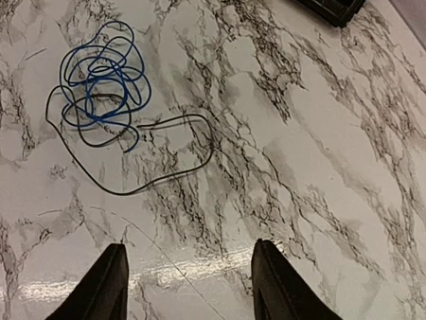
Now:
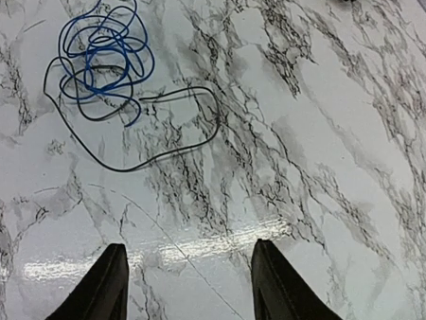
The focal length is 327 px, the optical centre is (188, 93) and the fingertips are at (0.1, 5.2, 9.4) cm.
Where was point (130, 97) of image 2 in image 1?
[128, 124]
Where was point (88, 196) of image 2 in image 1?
[89, 218]
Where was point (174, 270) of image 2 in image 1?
[172, 287]
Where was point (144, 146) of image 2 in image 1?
[142, 171]
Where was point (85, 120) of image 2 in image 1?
[86, 146]
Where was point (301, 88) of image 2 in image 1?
[291, 113]
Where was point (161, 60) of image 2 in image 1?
[157, 88]
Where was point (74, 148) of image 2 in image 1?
[75, 172]
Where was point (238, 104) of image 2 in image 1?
[230, 130]
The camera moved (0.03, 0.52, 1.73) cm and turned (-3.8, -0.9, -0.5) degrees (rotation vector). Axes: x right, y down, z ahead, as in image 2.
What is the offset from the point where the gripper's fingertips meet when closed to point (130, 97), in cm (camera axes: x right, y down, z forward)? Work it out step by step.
Same point in image 1: (128, 124)
Lens distortion: small
With the camera's turn undone = (128, 124) rotated by (3.8, 0.9, 0.5) degrees = (133, 102)
Shift in y = 102 − 97 = 5 px, too small to triangulate
Depth ≈ 30.3 cm
Right of the camera = (x − centre x) × depth ÷ focal length = (130 − 188) × 30.3 ÷ 327 = -5.4 cm
Down from the camera = (y − centre y) × depth ÷ focal length = (97 − 93) × 30.3 ÷ 327 = 0.4 cm
From the fingertips = (right, down, depth) − fingertips = (-5.4, 0.4, 30.3) − (0.1, 5.2, 9.4) = (-5.5, -4.8, 20.9) cm
Would closing now pinch that exact spot? no
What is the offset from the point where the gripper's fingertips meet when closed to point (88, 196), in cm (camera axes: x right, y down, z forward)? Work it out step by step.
Same point in image 1: (89, 218)
Lens distortion: too large to triangulate
Depth ≈ 25.3 cm
Right of the camera ≈ -8.3 cm
Down from the camera ≈ 8.5 cm
From the fingertips = (right, down, depth) − fingertips = (-8.3, 8.5, 25.3) − (0.1, 5.2, 9.4) = (-8.4, 3.3, 15.9) cm
Would closing now pinch that exact spot? no
